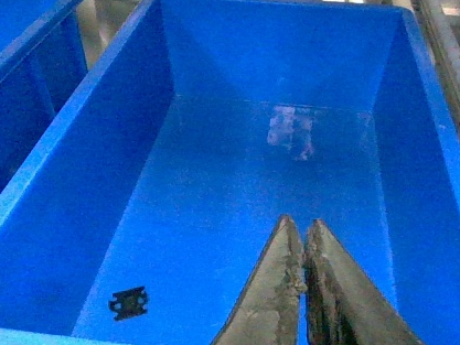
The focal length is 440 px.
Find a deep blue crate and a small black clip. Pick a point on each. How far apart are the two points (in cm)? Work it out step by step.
Deep blue crate: at (41, 195), depth ≈ 34.9 cm
Small black clip: at (129, 302), depth ≈ 42.8 cm
Offset in the image plane ≈ 12.5 cm
Depth offset = 42.8 - 34.9 = 7.9 cm
Total distance = √(offset in the image plane² + depth offset²) = √(12.5² + 7.9²) = 14.8 cm
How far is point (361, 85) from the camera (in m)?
0.686
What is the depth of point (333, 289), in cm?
7.6
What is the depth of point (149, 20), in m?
0.601
